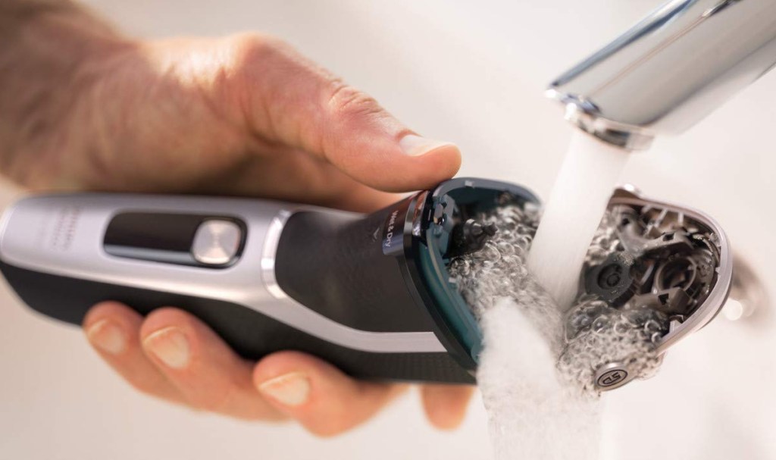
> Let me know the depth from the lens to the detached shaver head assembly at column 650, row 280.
283 mm
